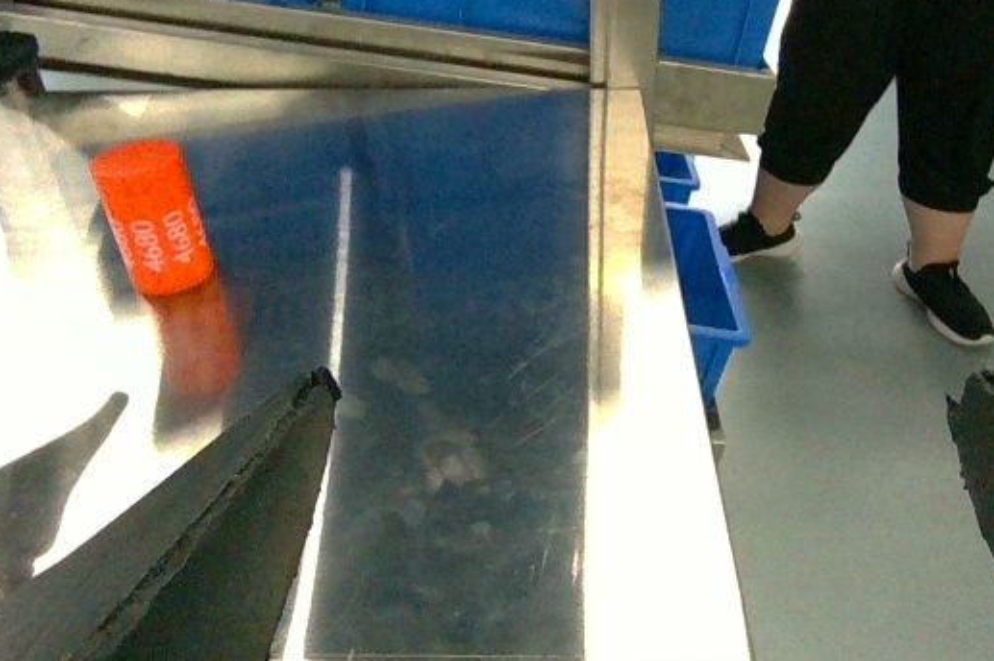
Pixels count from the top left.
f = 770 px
At what distance from the camera does the object at (156, 218) appear? Answer: ~44 centimetres
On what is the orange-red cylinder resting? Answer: A shiny metal surface
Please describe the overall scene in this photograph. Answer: A shiny metal work surface holds an orange-red cylinder with white printed digits, and dark gripper fingers extend into view from the left and right edges. Blue plastic bins are visible behind and beside the surface. On the right, a person wearing black trousers and black shoes with white soles stands on a grey-green floor.
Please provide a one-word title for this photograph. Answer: Workstation
